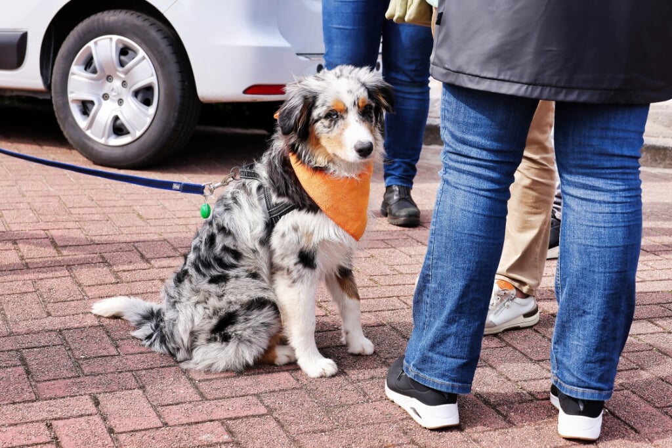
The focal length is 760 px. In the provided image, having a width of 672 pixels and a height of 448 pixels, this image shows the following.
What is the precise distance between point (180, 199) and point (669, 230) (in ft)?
11.8

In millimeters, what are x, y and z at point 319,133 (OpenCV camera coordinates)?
(-69, -371, 3107)

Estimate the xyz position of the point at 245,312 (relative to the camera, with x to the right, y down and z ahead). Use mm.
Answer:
(-370, 362, 3094)

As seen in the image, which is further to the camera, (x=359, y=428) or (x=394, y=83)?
(x=394, y=83)

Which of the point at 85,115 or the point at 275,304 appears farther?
the point at 85,115

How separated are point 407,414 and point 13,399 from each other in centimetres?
144

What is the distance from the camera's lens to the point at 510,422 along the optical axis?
2754mm

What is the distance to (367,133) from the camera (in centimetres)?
312

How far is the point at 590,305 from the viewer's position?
8.11ft

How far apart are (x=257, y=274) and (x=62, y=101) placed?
385cm

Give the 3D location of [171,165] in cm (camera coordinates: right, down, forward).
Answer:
(-142, -51, 654)

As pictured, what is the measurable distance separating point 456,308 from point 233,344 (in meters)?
1.00

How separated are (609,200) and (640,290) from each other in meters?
2.09

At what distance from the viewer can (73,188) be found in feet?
18.7

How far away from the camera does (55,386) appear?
286cm

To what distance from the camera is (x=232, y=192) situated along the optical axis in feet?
10.7

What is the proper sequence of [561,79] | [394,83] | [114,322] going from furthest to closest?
[394,83], [114,322], [561,79]

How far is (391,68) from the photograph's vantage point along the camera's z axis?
529cm

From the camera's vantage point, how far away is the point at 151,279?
13.3 ft

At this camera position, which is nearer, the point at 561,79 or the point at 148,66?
the point at 561,79

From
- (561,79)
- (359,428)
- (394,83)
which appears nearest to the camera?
(561,79)

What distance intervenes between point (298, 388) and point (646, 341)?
5.55 ft

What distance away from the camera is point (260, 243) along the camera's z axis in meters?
3.10
